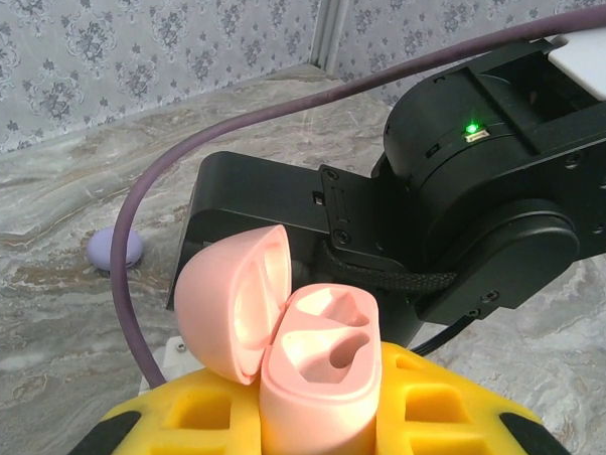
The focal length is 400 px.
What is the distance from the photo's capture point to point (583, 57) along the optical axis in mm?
129

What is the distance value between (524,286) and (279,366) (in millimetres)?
106

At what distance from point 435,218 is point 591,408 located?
37.4 centimetres

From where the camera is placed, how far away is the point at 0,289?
34.9cm

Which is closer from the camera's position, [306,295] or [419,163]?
[306,295]

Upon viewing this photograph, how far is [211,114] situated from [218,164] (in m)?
0.497

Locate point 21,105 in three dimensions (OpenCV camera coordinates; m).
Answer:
(-0.340, -0.148, 0.479)

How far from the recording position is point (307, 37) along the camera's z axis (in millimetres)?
822

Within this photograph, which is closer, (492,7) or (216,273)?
(216,273)

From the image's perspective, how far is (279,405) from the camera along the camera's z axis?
0.195 feet

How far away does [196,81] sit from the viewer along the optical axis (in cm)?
66.3

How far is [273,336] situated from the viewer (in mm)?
75

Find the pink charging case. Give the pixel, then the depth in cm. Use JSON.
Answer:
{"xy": [322, 374], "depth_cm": 7.3}

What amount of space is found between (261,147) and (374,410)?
534mm

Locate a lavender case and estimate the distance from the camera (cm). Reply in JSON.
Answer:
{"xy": [101, 250], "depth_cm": 37.2}

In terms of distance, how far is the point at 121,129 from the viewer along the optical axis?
543 mm

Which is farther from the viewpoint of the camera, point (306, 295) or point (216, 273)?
point (306, 295)

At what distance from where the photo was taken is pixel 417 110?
15.1cm

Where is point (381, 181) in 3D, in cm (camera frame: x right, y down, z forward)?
(3.6, -2.1, 18.1)
